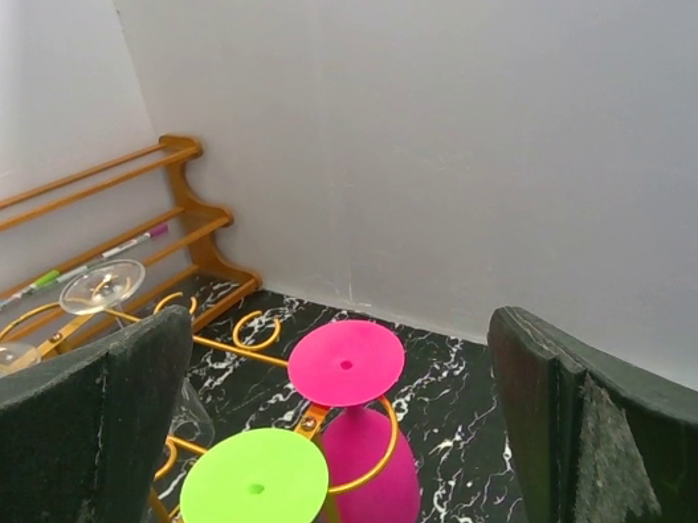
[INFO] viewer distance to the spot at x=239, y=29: 0.811 metres
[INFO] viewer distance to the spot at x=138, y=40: 0.914 metres
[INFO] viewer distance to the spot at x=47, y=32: 0.810 metres
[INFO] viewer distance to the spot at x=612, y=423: 0.080 metres
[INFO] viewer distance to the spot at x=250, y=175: 0.950 metres
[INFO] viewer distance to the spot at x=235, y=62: 0.845 metres
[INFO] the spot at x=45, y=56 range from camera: 0.814 metres
